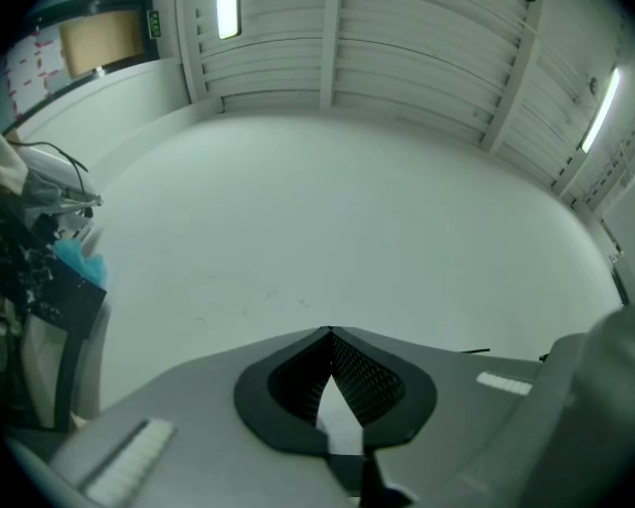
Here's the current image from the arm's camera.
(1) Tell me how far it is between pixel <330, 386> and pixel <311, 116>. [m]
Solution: It's about 1.685 m.
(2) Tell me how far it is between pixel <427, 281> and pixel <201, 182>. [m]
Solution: It's about 0.850 m.
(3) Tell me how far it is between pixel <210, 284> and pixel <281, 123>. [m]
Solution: It's about 1.244 m.
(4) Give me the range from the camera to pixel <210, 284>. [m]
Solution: The camera is 0.337 m from pixel <210, 284>.
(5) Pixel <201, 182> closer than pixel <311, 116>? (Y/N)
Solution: Y
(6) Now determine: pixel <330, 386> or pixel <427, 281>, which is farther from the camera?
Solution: Pixel <427, 281> is more distant.
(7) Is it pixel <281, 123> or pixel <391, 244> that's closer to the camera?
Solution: Pixel <391, 244>, it seems.
